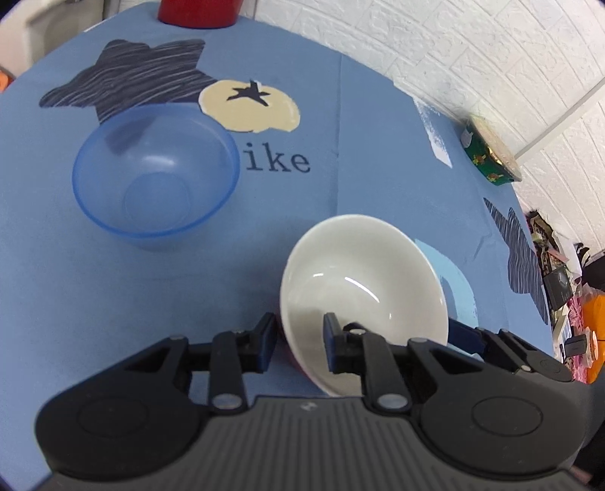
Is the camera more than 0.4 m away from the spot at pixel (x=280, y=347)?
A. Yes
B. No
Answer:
B
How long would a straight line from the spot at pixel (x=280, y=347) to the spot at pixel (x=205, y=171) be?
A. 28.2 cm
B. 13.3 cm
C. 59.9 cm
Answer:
B
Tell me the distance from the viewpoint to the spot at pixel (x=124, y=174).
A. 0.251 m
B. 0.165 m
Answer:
B
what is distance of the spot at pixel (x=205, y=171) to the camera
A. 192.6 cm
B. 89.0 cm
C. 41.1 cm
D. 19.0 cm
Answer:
D
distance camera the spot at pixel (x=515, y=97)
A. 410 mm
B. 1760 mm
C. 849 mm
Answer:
A
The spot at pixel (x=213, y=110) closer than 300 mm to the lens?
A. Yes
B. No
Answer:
A
